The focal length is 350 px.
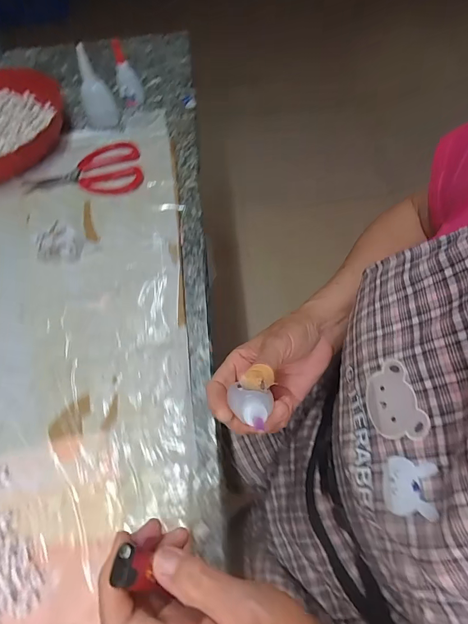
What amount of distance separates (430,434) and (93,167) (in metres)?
0.512

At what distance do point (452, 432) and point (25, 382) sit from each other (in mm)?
382

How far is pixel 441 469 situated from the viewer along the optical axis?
19.7cm

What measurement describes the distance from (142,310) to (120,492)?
0.183 metres

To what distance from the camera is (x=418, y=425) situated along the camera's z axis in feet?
0.714

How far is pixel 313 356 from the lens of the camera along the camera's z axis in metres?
0.317

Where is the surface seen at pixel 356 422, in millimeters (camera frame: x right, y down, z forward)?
(92, 83, 263)

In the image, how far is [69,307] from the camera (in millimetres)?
400

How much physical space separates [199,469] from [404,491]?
0.586ft

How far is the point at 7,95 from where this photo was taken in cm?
58.8

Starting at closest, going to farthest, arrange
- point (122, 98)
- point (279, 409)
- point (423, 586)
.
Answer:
point (423, 586) < point (279, 409) < point (122, 98)

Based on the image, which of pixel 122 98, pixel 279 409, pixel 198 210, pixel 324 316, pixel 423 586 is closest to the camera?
pixel 423 586

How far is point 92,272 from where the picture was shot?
0.423m

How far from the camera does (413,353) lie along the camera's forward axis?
232mm

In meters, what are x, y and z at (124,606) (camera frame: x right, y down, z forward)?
(-0.055, 0.149, 0.178)

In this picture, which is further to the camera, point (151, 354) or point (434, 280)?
point (151, 354)

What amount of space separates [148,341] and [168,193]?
0.703 feet

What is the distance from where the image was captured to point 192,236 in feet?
1.487

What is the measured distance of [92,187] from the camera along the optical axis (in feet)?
1.593

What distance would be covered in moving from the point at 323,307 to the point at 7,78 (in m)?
0.655

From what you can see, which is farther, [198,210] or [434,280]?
[198,210]

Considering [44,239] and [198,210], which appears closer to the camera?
[44,239]

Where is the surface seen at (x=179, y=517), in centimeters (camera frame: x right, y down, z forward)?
(-4.7, 17.7, 30.4)
